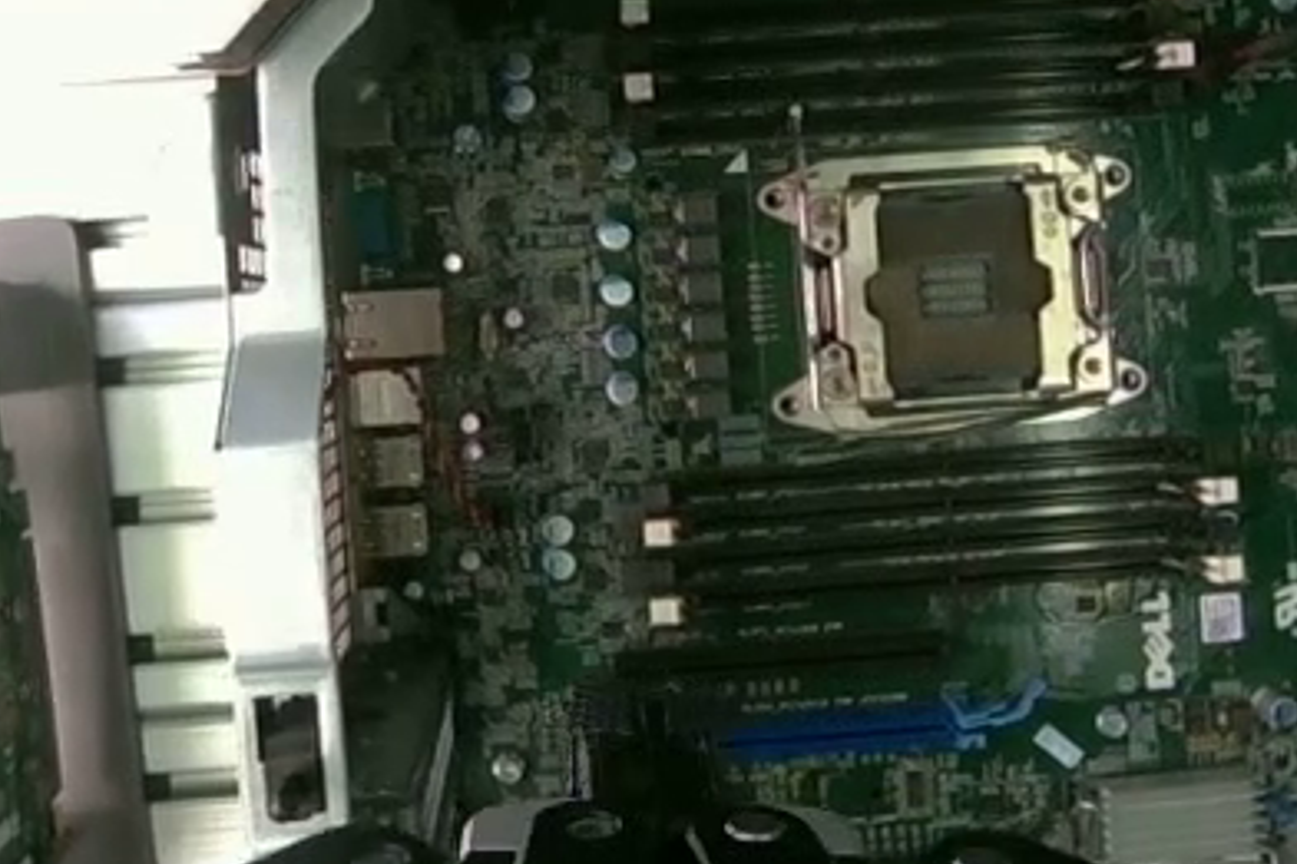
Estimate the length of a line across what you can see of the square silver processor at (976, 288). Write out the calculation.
Real size ≈ 8.1 cm
Opposite edges: (806, 302), (1103, 278)
Size in pixels = √((1103 - 806)² + (302 - 278)²) = 298 px
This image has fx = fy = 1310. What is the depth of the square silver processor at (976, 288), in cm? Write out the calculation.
Depth = focal length × real size / size in pixels = 1310 × 8.1 / 298 = 35.6 cm
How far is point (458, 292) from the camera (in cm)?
35.3
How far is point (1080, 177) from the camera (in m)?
0.35
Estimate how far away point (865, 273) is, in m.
0.35
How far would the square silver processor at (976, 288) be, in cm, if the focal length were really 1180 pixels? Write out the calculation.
Depth = focal length × real size / size in pixels = 1180 × 8.1 / 298 = 32.1 cm
